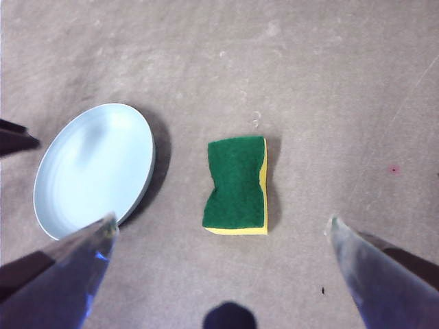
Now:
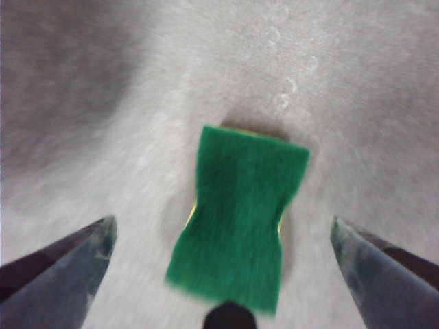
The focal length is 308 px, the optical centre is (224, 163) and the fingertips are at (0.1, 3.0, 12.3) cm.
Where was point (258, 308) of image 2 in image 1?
[253, 223]
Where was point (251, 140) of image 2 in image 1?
[230, 140]
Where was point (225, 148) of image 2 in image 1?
[219, 149]
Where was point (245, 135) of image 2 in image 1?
[227, 139]
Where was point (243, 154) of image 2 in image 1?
[228, 148]
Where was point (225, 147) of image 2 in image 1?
[219, 148]
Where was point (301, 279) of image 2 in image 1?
[287, 215]
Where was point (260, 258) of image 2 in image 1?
[249, 197]
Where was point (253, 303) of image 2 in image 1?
[249, 221]
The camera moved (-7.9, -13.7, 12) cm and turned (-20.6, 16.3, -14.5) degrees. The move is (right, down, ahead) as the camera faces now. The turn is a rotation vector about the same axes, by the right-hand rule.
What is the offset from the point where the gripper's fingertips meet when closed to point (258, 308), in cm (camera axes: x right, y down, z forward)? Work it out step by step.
Match in image 1: (253, 223)
Lens distortion: small
With the camera's turn undone = (253, 223) rotated by (20.6, -16.3, 14.5) degrees = (163, 106)
Disparity in y = 106 - 308 = -202 px
Pixels from centre = 106 - 163 = -57 px
Depth = (focal length * move down - pixels from centre * move ahead) / disparity = (308 * (-13.7) - (-57) * 12) / (-202) = (-4219.6 - (-684)) / (-202) = -3535.6 / (-202) = 17.5 cm
Right of the camera = (x - centre x) * depth / focal length = (258 - 224) * 17.5 / 308 = 1.9 cm
Down from the camera = (y - centre y) * depth / focal length = (308 - 163) * 17.5 / 308 = 8.2 cm
Offset = (right, down, depth) - fingertips = (1.9, 8.2, 17.5) - (0.1, 3.0, 12.3) = (1.8, 5.2, 5.2) cm
Would closing now pinch that exact spot? no
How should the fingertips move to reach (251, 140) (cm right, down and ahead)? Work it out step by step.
Match in image 1: (230, 140)
Lens distortion: small
With the camera's turn undone = (230, 140) rotated by (20.6, -16.3, 14.5) degrees = (158, 8)
Disparity in y = 8 - 140 = -132 px
Pixels from centre = 8 - 163 = -155 px
Depth = (focal length * move down - pixels from centre * move ahead) / disparity = (308 * (-13.7) - (-155) * 12) / (-132) = (-4219.6 - (-1860)) / (-132) = -2359.6 / (-132) = 17.9 cm
Right of the camera = (x - centre x) * depth / focal length = (251 - 224) * 17.9 / 308 = 1.6 cm
Down from the camera = (y - centre y) * depth / focal length = (140 - 163) * 17.9 / 308 = -1.3 cm
Offset = (right, down, depth) - fingertips = (1.6, -1.3, 17.9) - (0.1, 3.0, 12.3) = (1.5, -4.3, 5.6) cm
Would closing now pinch that exact spot? no
